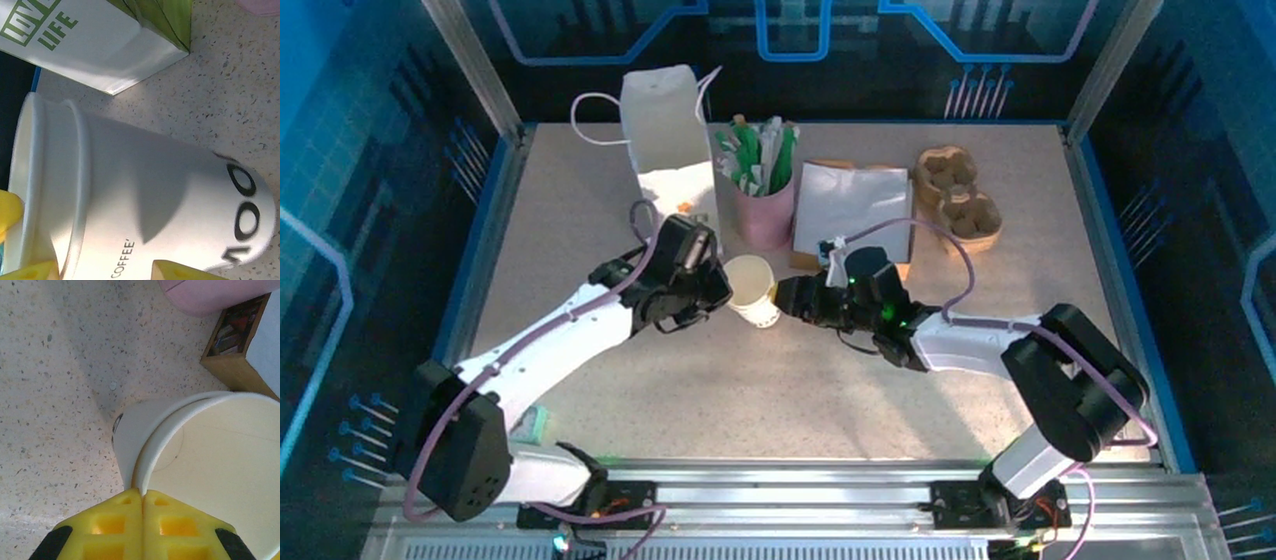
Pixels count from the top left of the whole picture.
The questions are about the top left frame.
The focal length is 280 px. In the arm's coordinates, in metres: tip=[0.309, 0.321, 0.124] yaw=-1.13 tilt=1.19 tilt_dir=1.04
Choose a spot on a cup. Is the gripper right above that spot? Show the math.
Cup: pixel (156, 205)
Going straight down, the gripper lands at: (269, 279)
Gap right in the picture ≈ 0.010 m, after correcting for the viewing angle (in raw pixels, the point is left of the landing spot)
Gap up in the picture ≈ 0.024 m
Picture right, in the arm's axes = (cos(yaw), sin(yaw)) = (cos(-1.13), sin(-1.13)) = (0.427, -0.904)
Picture up, in the arm's axes = (-sin(yaw), cos(yaw)) = (0.904, 0.427)
Move = gap right × picture right + gap up × picture up = 0.010 × (0.427, -0.904) + 0.024 × (0.904, 0.427) = (0.026, 0.001) m
New position = tip + move = (0.309, 0.321) + (0.026, 0.001) = (0.335, 0.322) m
Length of the move = √(0.026² + 0.001²) = 0.026 m
Lined up (within 0.02 m)? 0.026 ≥ 0.02, so no
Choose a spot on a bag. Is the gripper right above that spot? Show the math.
Bag: pixel (85, 35)
Going straight down, the gripper lands at: (269, 279)
Gap right in the picture ≈ -0.057 m
Gap up in the picture ≈ 0.184 m
Picture right, in the arm's axes = (cos(yaw), sin(yaw)) = (cos(-1.13), sin(-1.13)) = (0.427, -0.904)
Picture up, in the arm's axes = (-sin(yaw), cos(yaw)) = (0.904, 0.427)
Move = gap right × picture right + gap up × picture up = -0.057 × (0.427, -0.904) + 0.184 × (0.904, 0.427) = (0.142, 0.130) m
New position = tip + move = (0.309, 0.321) + (0.142, 0.130) = (0.451, 0.451) m
Length of the move = √(0.142² + 0.130²) = 0.193 m
Lined up (within 0.02 m)? 0.193 ≥ 0.02, so no
